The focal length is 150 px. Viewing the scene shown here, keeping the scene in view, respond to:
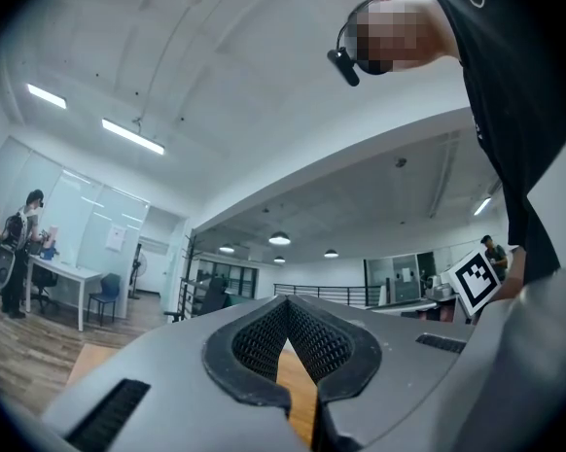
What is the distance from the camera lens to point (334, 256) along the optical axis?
607.4 centimetres

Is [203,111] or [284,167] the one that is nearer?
[284,167]

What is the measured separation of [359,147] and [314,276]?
6968 mm

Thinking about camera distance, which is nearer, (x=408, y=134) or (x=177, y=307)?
(x=408, y=134)

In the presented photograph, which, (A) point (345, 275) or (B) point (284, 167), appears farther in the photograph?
(A) point (345, 275)

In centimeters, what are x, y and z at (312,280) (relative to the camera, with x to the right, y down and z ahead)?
(148.7, 274.9, 708.7)

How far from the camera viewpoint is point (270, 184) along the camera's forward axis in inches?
62.20

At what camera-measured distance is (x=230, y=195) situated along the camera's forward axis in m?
2.287

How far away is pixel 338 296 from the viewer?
6366 mm

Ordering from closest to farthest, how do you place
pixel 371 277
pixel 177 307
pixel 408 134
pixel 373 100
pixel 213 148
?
pixel 408 134 < pixel 373 100 < pixel 177 307 < pixel 213 148 < pixel 371 277

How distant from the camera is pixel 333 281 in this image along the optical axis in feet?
21.910

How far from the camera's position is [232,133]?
2650 mm

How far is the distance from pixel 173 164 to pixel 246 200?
284.6 cm

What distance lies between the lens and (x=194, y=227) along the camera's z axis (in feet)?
10.491

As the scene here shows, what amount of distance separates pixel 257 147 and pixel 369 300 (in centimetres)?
749.9

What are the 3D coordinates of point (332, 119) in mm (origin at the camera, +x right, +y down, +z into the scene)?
(506, -1111, 1283)

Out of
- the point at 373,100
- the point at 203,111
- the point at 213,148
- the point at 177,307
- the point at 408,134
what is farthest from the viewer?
the point at 213,148

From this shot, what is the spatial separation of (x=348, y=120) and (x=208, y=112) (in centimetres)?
253.3

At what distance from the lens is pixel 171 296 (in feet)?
8.081

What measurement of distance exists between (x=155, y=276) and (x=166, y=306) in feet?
9.040

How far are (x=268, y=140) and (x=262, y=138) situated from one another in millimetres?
307

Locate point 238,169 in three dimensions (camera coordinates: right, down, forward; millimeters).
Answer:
(-793, -1010, 2481)

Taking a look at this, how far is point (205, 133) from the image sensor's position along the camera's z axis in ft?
8.479
